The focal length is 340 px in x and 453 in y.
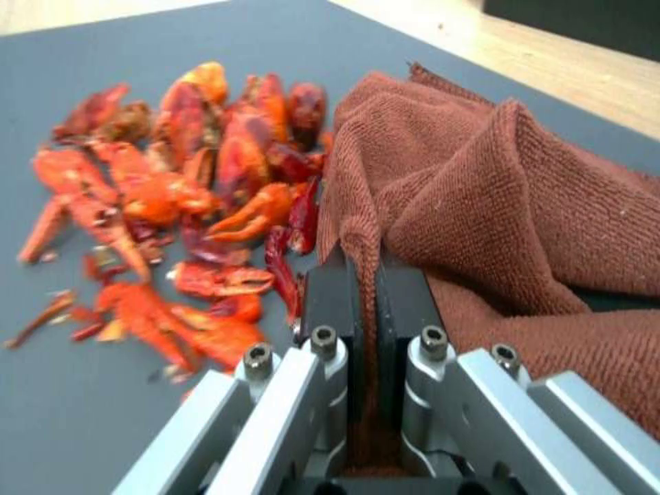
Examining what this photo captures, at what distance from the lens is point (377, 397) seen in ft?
0.34

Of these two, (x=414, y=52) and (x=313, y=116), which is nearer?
(x=313, y=116)

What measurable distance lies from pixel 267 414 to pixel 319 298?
0.131ft

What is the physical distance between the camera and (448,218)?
0.12m

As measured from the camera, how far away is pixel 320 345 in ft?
0.28

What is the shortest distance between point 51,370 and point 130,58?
0.817 feet

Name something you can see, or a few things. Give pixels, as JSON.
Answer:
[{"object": "rust-brown towel", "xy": [496, 207]}]

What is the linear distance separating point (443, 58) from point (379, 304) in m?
0.23

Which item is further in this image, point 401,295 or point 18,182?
point 18,182

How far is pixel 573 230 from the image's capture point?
128 mm

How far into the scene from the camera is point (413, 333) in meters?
0.09

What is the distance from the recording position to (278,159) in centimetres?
17.7

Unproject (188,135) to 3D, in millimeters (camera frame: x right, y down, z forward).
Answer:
(-81, -49, 187)

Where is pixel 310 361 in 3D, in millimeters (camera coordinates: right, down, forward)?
(-5, 20, 79)

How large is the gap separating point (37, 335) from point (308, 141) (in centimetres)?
14.8

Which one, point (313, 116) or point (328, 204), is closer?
point (328, 204)

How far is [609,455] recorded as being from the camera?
0.06 metres

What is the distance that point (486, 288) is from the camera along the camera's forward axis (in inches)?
5.00
